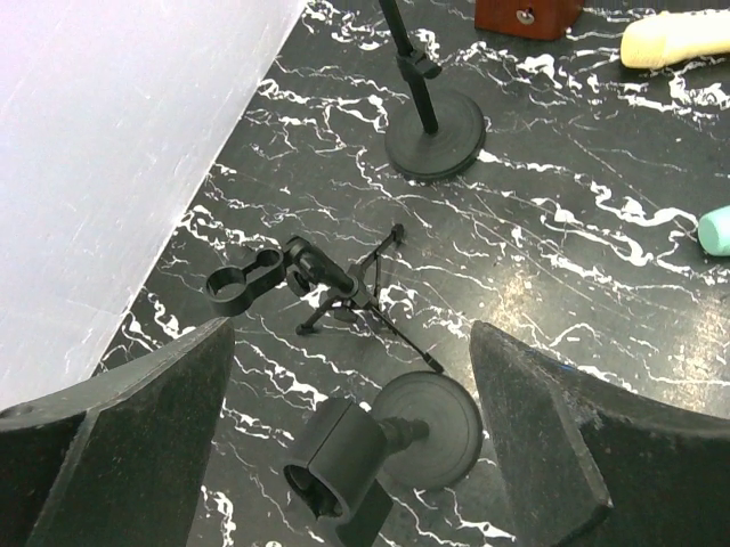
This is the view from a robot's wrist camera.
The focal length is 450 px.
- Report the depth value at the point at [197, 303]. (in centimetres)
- 56.6 centimetres.
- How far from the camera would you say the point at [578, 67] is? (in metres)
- 0.488 metres.
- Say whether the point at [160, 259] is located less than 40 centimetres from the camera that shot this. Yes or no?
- No.
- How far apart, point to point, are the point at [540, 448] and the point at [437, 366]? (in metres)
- 0.351 metres.
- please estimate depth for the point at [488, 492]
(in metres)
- 0.403 metres.
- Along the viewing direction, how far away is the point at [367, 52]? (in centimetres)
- 59.0 centimetres.
